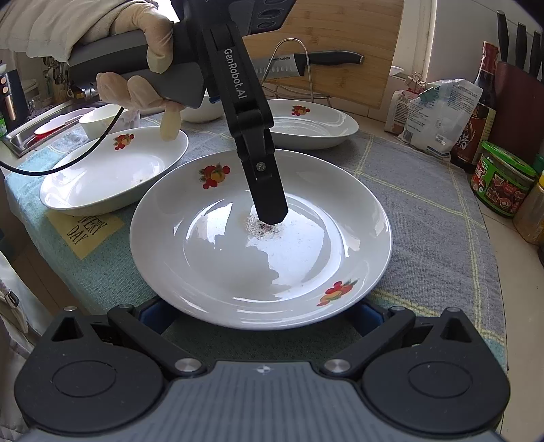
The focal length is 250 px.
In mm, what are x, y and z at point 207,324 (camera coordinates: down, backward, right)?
(53, -139, -33)

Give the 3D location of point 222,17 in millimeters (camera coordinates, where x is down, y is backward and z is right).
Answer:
(-117, -99, -22)

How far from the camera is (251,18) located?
0.489 feet

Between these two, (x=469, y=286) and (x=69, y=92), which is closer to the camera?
(x=469, y=286)

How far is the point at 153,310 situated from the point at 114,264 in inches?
3.55

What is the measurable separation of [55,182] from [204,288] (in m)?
0.24

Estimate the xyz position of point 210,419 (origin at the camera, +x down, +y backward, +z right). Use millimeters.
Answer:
(35, -38, -10)

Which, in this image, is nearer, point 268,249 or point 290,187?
point 268,249

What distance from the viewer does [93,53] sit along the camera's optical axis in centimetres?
11.3

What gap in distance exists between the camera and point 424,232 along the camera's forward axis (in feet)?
0.67

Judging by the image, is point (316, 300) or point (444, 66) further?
point (444, 66)

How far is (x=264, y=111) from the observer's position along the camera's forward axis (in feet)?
0.33

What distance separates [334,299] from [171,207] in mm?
129

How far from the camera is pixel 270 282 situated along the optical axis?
142 millimetres

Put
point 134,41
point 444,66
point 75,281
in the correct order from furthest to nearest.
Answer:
1. point 444,66
2. point 75,281
3. point 134,41

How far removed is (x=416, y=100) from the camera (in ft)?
1.08

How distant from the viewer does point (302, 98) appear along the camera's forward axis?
434 millimetres

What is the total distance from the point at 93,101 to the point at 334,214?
91.1 centimetres

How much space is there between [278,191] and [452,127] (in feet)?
1.19

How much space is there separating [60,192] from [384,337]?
0.31 metres

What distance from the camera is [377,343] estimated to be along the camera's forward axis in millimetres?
64

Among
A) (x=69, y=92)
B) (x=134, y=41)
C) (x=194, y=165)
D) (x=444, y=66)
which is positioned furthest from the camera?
(x=69, y=92)

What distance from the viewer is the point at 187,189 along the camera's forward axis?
195mm
